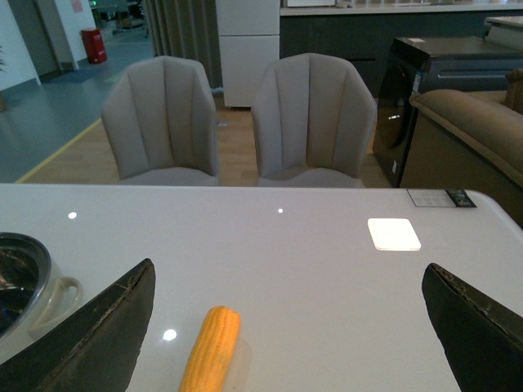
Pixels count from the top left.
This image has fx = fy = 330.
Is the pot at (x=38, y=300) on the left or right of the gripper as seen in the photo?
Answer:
Should be left.
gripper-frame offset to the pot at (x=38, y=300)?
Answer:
Go 25.4 cm to the left, 20.4 cm down and 17.5 cm forward.
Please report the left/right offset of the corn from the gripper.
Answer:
From here, 6.6 cm to the left.
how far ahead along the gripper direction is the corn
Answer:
Approximately 16.7 cm.
